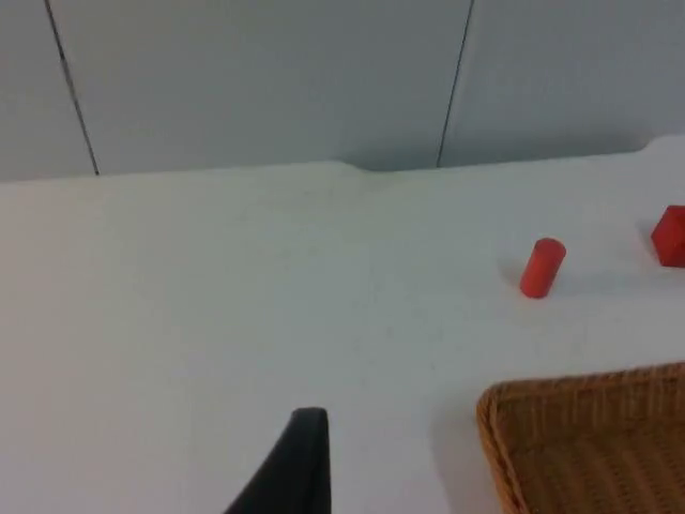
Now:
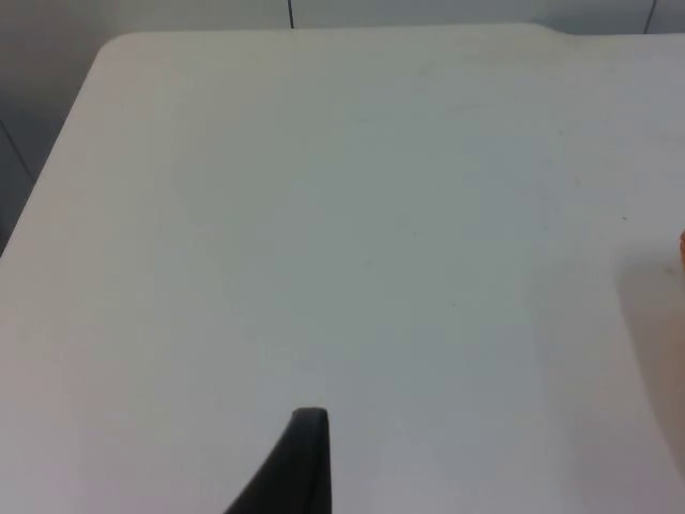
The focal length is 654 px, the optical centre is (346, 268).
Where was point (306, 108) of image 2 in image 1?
[115, 274]
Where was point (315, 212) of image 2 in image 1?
[130, 404]
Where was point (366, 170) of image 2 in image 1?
[183, 345]
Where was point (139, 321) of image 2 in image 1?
out of view
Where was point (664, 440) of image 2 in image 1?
out of view
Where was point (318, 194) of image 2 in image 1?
[133, 380]
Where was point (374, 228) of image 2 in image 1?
[194, 416]
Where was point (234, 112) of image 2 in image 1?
[35, 286]
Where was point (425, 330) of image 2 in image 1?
out of view
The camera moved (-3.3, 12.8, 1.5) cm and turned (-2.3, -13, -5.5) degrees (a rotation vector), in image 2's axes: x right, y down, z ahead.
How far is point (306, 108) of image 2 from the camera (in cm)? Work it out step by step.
Same point in image 1: (115, 274)
Lens distortion: small
Without the rotation = (115, 274) rotated by (2.3, 13, 5.5) degrees = (273, 234)
Disparity in y = 234 - 108 = 126 px
Pixels from centre = 234 - 268 = -34 px
Depth = (focal length · move down - pixels from centre · move ahead) / disparity = (654 · 12.8 - (-34) · 1.5) / 126 = (8371.2 - (-51)) / 126 = 8422.2 / 126 = 66.8 cm
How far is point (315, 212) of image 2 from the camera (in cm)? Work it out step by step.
Same point in image 1: (130, 404)
Lens distortion: small
Without the rotation = (130, 404) rotated by (2.3, 13, 5.5) degrees = (276, 358)
Disparity in y = 358 - 212 = 146 px
Pixels from centre = 358 - 268 = 90 px
Depth = (focal length · move down - pixels from centre · move ahead) / disparity = (654 · 12.8 - 90 · 1.5) / 146 = (8371.2 - 135) / 146 = 8236.2 / 146 = 56.4 cm
